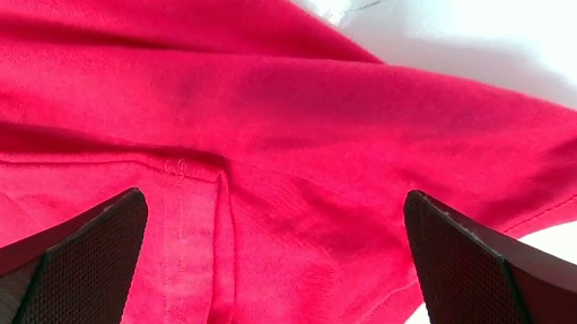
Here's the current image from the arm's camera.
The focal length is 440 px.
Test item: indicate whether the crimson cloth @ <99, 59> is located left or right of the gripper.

Left.

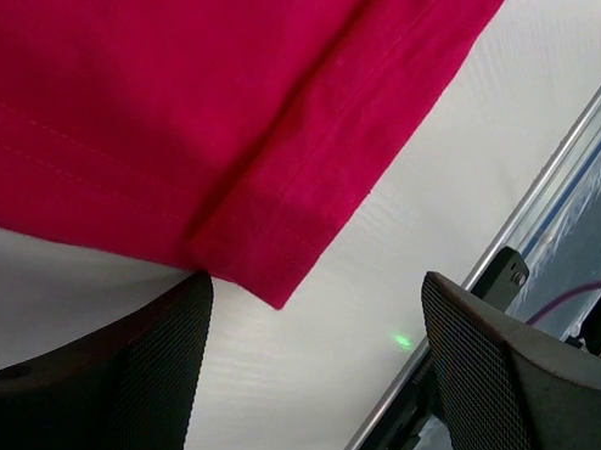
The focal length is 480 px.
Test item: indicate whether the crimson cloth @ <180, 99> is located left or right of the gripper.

Left.

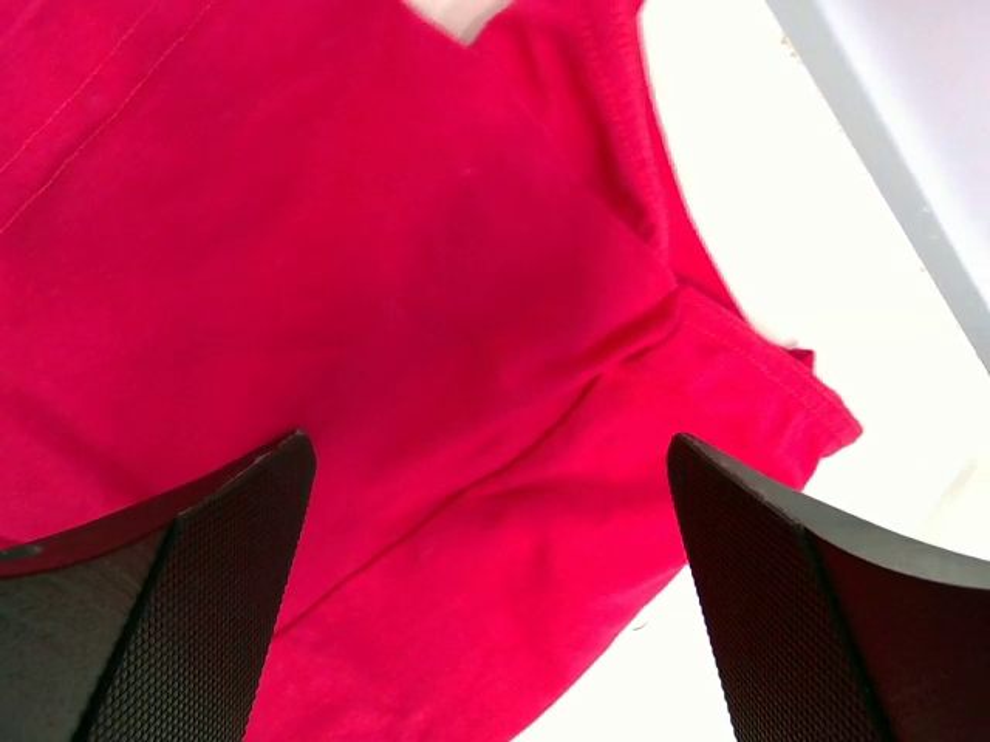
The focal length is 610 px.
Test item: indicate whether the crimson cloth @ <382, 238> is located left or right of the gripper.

Left.

